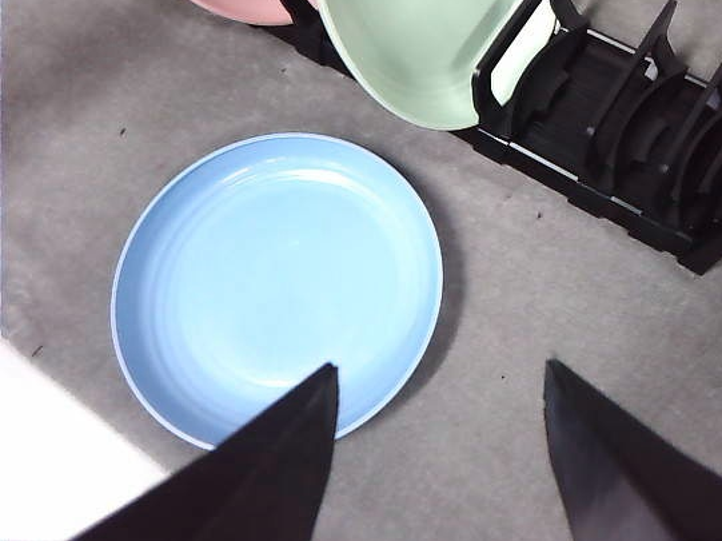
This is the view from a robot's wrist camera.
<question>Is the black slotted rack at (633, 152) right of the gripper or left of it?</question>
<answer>right</answer>
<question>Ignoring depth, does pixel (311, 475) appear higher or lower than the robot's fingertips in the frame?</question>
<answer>lower</answer>
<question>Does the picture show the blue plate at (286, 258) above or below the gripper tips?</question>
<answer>above</answer>
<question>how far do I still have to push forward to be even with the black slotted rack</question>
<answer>about 27.7 cm</answer>
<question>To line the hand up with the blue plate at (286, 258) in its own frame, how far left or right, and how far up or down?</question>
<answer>left 9.7 cm; down 8.0 cm</answer>
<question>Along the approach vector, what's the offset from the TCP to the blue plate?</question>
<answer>about 25.0 cm</answer>
